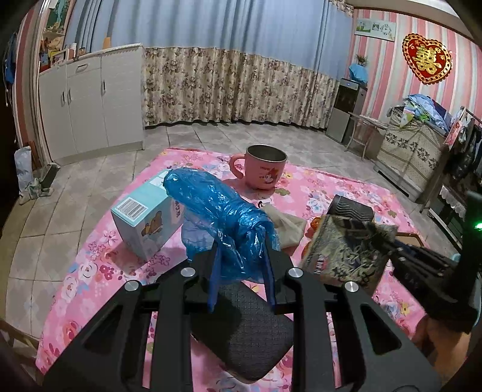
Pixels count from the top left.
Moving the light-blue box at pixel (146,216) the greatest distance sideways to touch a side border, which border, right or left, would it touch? right
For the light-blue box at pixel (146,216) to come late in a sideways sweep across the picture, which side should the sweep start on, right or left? right
